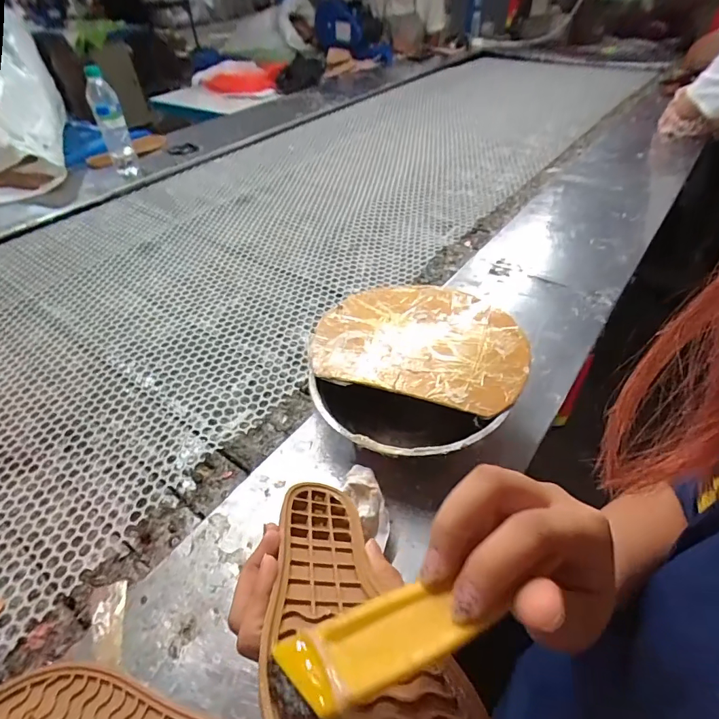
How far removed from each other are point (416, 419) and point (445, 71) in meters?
1.803

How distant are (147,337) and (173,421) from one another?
0.186 metres

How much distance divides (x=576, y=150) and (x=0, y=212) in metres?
1.370

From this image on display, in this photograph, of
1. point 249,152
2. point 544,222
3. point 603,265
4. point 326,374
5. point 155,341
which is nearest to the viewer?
point 326,374

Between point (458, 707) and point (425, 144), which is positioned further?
point (425, 144)

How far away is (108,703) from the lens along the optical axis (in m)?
0.329

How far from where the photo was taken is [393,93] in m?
1.397

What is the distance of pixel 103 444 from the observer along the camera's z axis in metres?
0.534

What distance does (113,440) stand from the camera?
1.762 feet

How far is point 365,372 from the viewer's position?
18.78 inches

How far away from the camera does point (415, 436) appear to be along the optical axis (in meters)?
0.487

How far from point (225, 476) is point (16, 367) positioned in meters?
0.382

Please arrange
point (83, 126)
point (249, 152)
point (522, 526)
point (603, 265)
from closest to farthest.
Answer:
point (522, 526) → point (603, 265) → point (249, 152) → point (83, 126)

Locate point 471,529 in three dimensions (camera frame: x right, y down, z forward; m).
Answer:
(0.047, 0.071, 0.184)

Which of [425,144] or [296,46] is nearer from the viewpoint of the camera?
[425,144]

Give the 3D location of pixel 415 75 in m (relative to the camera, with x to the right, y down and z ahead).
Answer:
(0.224, -1.138, 1.759)

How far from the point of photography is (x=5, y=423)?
1.845 feet

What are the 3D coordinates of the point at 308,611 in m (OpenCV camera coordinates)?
(-0.026, 0.130, 0.226)

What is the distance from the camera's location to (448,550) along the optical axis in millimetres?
182

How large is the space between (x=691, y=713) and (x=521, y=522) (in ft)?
0.345

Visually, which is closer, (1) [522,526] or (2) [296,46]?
(1) [522,526]

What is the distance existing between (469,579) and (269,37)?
239.1cm

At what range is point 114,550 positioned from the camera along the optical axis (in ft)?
1.443
